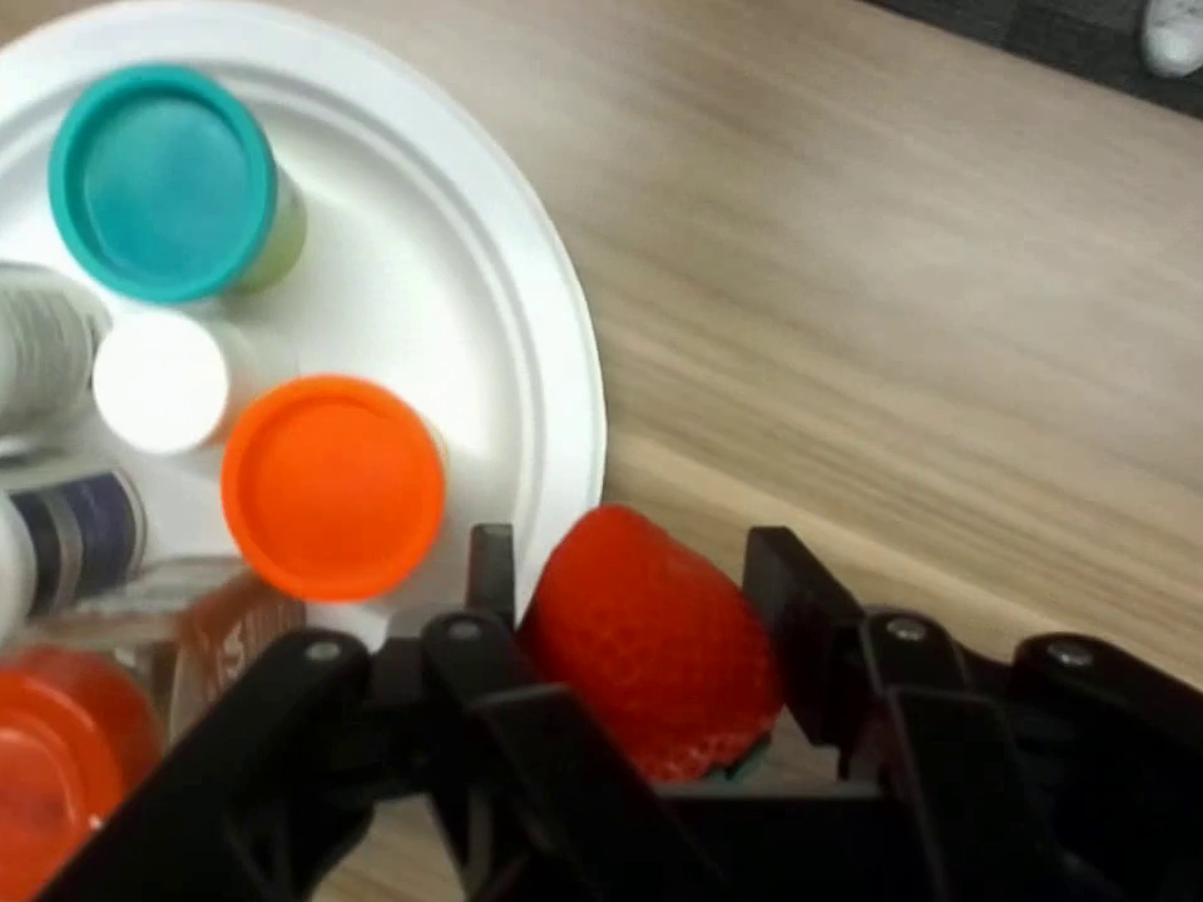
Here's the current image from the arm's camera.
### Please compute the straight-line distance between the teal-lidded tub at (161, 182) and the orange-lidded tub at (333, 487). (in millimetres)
78 mm

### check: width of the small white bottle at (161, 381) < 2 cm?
nope

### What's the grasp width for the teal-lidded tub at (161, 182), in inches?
2.0 in

